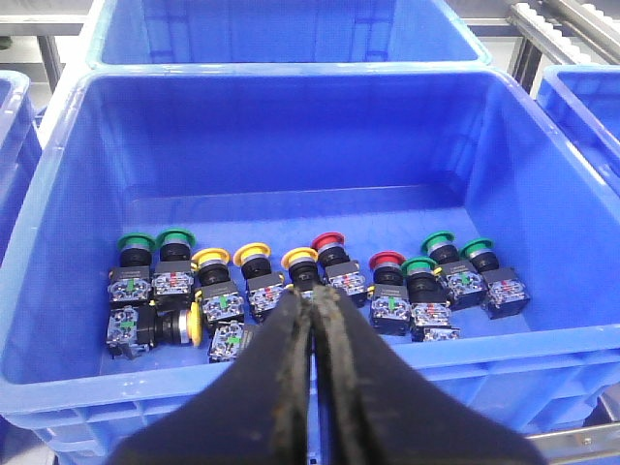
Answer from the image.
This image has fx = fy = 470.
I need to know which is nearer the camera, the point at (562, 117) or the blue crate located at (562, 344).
The blue crate located at (562, 344), I think.

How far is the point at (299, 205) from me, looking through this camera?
I'd estimate 56.5 cm.

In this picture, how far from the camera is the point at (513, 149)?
47.4 cm or so.

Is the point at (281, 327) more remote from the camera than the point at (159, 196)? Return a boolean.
False

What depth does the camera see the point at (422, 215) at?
Somewhere near 56.8 cm.

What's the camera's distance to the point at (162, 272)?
Roughly 44.5 cm.

